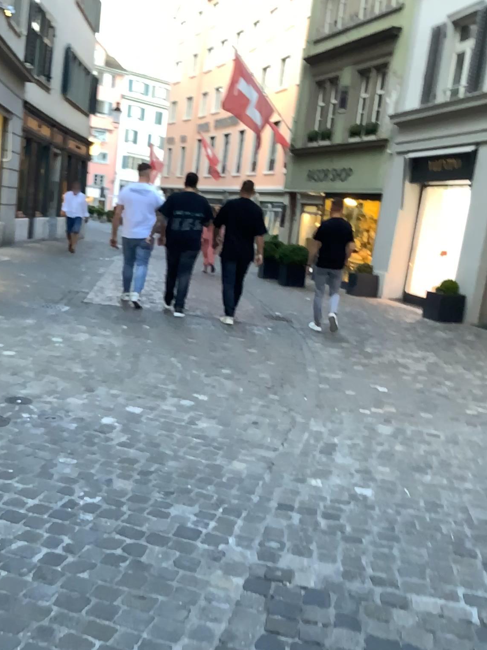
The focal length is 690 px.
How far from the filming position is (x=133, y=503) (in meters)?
2.96

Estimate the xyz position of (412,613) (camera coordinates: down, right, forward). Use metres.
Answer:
(1.00, 0.59, 2.38)

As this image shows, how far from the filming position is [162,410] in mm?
4380

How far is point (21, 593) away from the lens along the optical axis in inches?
85.2

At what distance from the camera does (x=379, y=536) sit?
2.98 meters

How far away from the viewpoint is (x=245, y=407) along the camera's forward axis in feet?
15.7

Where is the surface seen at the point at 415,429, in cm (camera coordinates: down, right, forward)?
(72, 118, 473)

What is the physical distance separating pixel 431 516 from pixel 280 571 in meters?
1.02

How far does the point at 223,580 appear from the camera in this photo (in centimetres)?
245

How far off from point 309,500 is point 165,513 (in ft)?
2.44

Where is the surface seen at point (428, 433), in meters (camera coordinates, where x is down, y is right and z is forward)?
(0.74, 1.26, 4.69)

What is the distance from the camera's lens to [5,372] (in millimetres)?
4637

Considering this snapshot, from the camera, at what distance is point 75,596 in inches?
86.6

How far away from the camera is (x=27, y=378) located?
4.57 metres
